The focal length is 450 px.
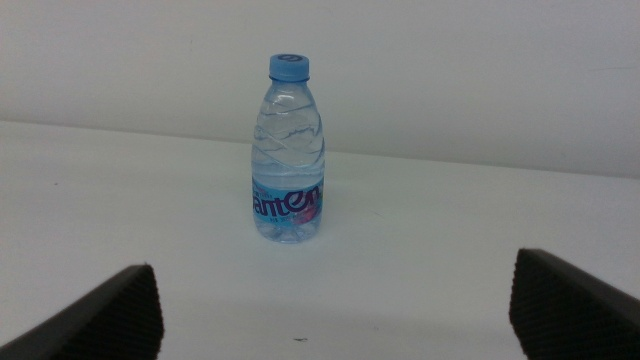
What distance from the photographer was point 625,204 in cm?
52.1

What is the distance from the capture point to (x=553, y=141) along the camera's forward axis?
61.4 cm

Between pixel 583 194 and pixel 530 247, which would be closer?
pixel 530 247

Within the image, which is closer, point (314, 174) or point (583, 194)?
point (314, 174)

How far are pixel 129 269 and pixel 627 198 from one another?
0.594 metres

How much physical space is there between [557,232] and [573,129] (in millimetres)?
211

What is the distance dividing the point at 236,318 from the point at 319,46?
1.205 feet

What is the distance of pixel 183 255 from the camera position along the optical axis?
0.389 meters

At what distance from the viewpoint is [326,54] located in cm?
57.5

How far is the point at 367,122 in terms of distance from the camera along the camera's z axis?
617 millimetres

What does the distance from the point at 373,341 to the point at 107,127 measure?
0.507 meters

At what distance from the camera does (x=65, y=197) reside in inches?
17.90

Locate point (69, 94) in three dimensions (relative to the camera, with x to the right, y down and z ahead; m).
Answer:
(-0.336, -0.121, 0.626)

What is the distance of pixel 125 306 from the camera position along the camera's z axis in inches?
4.07

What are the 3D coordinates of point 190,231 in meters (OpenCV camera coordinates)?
(-0.113, 0.046, 0.418)

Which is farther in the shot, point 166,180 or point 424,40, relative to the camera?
point 424,40

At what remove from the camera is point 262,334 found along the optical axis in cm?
31.9
